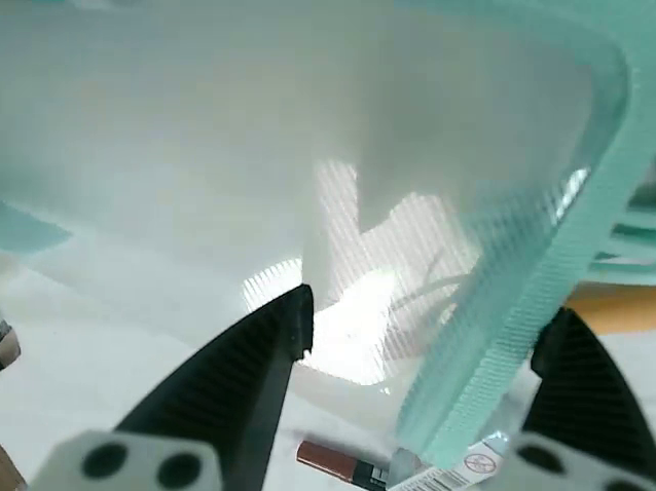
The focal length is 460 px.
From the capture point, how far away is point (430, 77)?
0.127m

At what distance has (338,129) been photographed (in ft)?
0.455

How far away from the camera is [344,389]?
183mm

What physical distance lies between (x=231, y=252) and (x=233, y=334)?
6.4cm

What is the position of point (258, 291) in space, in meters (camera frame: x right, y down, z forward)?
(-0.026, 0.017, 0.176)

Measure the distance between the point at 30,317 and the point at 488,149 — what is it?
217 millimetres

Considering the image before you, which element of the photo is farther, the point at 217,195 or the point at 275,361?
the point at 217,195

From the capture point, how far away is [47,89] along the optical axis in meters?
0.163

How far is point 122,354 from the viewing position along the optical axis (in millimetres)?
216

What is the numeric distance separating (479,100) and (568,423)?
8.5 cm

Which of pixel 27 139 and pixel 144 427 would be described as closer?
pixel 144 427

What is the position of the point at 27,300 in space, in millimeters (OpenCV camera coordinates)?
(-139, 26, 218)

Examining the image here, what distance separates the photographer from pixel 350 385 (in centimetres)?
18.1

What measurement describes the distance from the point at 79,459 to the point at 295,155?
0.100 meters

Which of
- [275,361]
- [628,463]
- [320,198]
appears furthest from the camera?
[320,198]

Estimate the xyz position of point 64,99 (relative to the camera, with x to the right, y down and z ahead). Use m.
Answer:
(-0.091, -0.051, 0.163)

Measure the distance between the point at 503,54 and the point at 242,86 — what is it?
75 millimetres

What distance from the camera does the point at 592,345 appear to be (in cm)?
10.9

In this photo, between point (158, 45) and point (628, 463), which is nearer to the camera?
point (628, 463)

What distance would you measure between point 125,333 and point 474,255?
6.03 inches

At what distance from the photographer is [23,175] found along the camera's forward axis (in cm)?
18.4

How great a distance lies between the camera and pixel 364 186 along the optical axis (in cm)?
14.5

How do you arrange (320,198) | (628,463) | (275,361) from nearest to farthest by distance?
(628,463), (275,361), (320,198)
